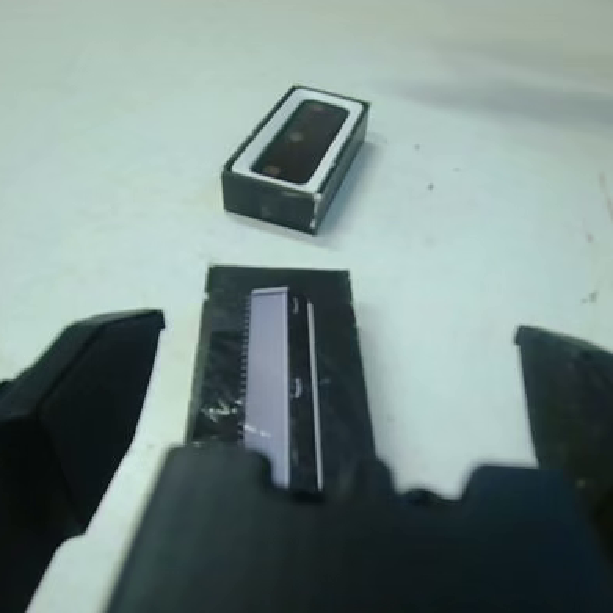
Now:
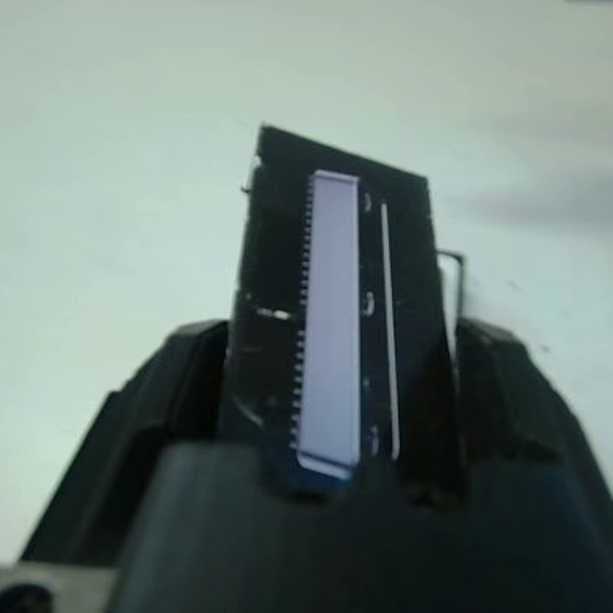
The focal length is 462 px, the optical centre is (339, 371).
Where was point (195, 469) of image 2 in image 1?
on the gripper
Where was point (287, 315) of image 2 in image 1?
moved
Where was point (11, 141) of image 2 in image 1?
[4, 17]
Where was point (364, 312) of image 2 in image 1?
moved
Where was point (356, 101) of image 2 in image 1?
[318, 21]
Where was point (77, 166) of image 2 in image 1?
[56, 36]
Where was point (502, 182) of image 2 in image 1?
[431, 84]
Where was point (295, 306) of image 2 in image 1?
moved
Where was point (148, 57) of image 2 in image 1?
out of view
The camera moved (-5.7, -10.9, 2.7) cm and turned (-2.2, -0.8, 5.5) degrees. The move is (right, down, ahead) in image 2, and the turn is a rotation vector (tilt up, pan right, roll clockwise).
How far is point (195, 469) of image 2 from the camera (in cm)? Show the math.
Match in image 1: it moves with the camera, so can't triangulate
Depth by eye: about 5.5 cm
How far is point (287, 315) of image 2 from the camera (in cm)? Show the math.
Match in image 1: it moved, so can't triangulate
Depth by eye: about 10.1 cm
